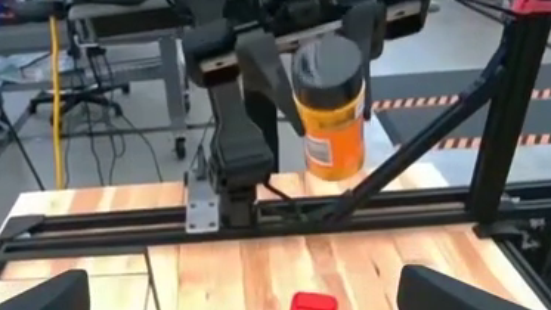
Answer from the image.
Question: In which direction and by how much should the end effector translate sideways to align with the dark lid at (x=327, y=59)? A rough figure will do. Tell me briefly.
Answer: Maybe 6 cm to the right.

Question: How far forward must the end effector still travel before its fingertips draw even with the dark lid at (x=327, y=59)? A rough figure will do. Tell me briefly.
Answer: I'd say 22 cm.

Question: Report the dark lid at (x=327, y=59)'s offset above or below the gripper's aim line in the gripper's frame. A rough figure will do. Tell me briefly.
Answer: 4 cm up.

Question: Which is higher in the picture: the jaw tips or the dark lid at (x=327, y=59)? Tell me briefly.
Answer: The dark lid at (x=327, y=59) is higher in the picture.

